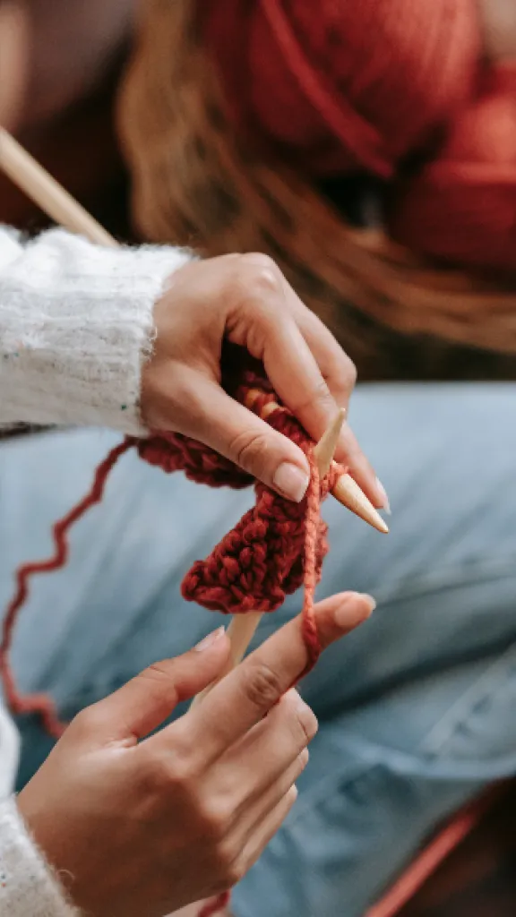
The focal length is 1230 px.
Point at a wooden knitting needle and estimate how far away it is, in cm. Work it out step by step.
Position in the image: (253, 620)
Edges: (192, 705), (343, 411)
Size in the image = √((343 − 192)² + (705 − 411)²) = 331 px
Physical size ≈ 13.0 cm
Depth = focal length × physical size / size in the image = 1230 × 13.0 / 331 = 48.3 cm
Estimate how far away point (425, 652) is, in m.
0.542
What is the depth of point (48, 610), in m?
0.565
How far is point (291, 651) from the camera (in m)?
0.436
